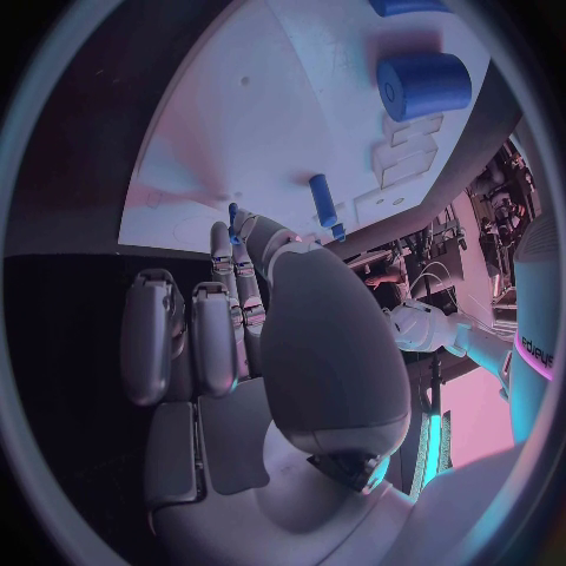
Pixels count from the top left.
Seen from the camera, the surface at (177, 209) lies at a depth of 5.2 inches.
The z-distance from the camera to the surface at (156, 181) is 3.4 inches.
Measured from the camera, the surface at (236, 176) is 4.6 inches away.
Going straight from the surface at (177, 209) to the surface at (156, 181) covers 1.9 inches.
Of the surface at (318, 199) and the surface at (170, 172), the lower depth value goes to the surface at (170, 172).
